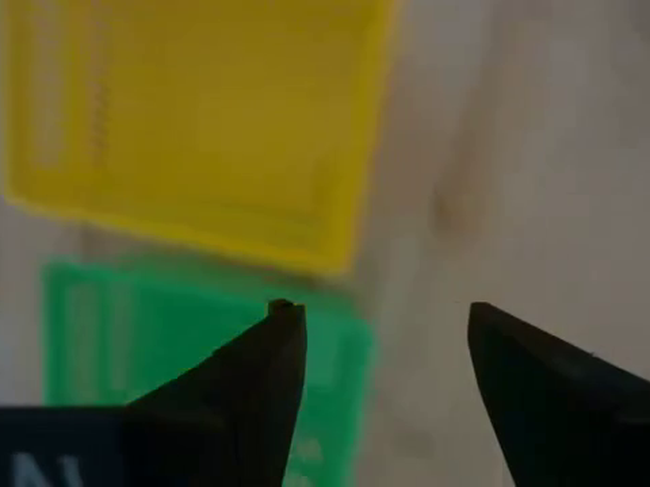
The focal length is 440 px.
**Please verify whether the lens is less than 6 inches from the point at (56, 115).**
no

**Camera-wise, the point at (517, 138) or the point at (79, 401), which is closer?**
the point at (517, 138)

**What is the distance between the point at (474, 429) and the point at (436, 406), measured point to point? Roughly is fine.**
approx. 1 inch

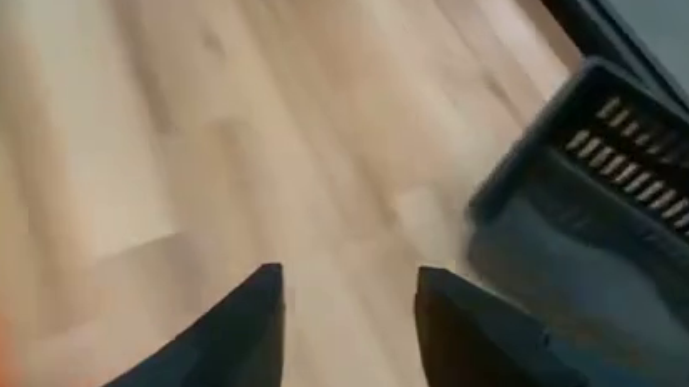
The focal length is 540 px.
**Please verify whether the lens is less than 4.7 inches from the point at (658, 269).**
no

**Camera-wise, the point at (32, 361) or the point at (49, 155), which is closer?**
the point at (32, 361)

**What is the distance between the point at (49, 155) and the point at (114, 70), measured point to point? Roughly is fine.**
approx. 2 inches

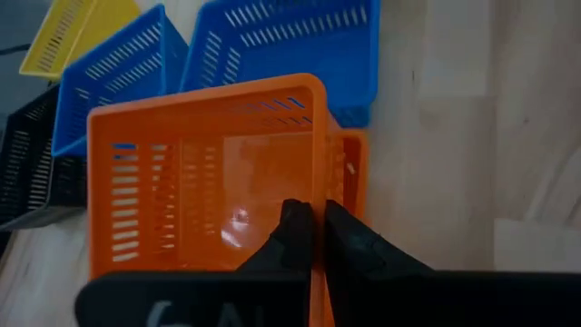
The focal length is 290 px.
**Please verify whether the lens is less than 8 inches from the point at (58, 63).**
no

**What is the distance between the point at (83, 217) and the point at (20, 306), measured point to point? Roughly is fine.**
approx. 4 inches

